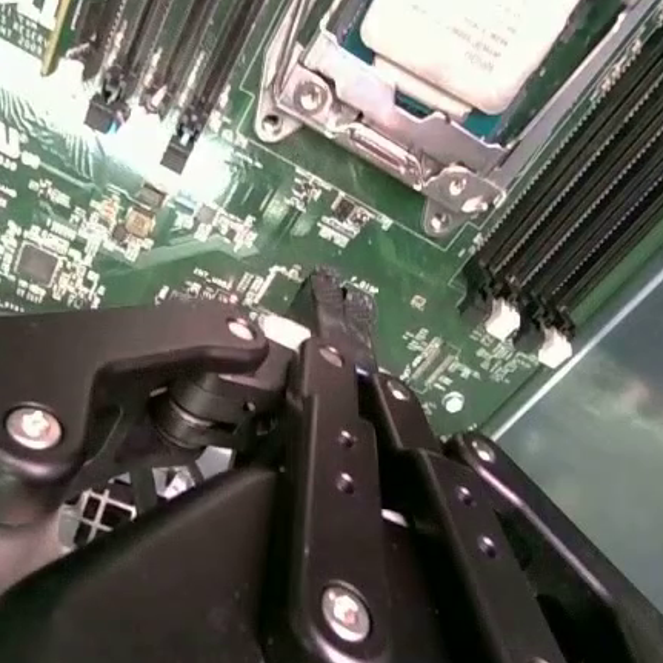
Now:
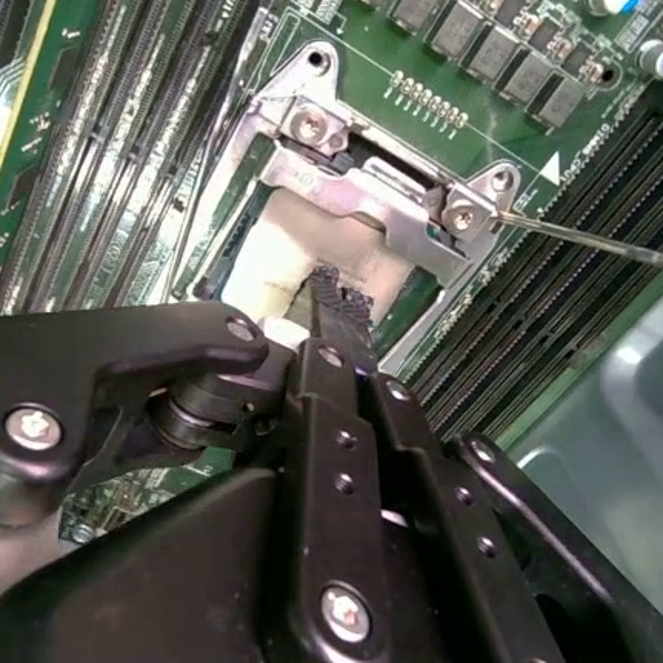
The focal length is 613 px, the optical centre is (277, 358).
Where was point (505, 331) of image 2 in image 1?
out of view
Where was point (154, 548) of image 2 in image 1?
on the gripper
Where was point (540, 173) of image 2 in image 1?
out of view
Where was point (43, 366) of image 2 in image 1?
on the gripper
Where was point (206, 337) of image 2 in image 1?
on the gripper
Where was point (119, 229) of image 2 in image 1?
out of view
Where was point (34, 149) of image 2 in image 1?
out of view
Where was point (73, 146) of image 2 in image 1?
out of view
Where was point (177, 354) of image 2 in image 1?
on the gripper
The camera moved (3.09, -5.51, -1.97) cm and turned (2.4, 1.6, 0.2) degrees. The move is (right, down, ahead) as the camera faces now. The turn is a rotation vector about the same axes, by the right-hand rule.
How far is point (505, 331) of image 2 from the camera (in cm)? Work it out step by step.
In image 1: out of view, so can't triangulate
Depth by eye: about 17.9 cm
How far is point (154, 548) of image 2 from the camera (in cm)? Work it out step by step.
In image 1: it moves with the camera, so can't triangulate
Depth by eye: about 6.7 cm
